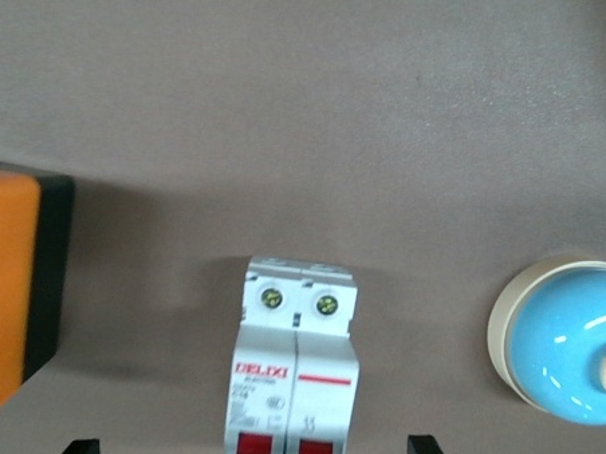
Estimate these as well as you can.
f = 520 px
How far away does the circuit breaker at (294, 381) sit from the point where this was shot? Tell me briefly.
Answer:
It's roughly 14.1cm from the lens.
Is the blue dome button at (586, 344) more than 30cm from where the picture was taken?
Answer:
No.
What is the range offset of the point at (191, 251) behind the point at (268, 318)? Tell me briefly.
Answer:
Roughly 4.0cm.
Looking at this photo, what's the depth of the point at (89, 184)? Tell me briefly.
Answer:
Close to 19.7cm.
